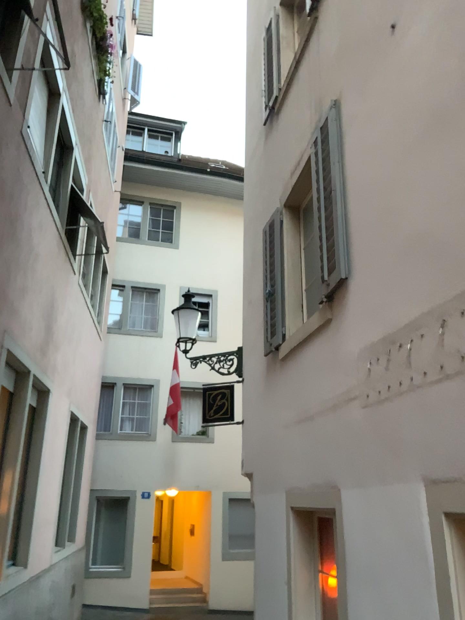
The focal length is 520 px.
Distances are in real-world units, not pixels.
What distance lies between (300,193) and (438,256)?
101 inches

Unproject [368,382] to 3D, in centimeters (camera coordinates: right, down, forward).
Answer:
(84, 49, 319)

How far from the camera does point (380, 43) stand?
11.4 feet

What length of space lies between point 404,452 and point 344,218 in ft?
5.70

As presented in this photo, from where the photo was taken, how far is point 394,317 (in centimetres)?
296

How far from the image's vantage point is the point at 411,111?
2.94 metres

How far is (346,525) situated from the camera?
3.31 m

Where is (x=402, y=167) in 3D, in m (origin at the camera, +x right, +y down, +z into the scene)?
(0.98, -0.79, 2.99)

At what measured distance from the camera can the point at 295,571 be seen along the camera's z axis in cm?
441

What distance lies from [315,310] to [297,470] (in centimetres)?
134

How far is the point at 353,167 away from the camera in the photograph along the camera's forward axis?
12.1ft

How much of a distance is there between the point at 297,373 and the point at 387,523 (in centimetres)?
195

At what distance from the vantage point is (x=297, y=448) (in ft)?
14.5

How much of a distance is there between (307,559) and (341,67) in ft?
13.4

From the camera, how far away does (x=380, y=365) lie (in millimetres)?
3057

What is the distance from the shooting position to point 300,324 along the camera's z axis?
484 centimetres

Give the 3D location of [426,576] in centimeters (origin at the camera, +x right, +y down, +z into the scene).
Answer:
(92, 129, 246)
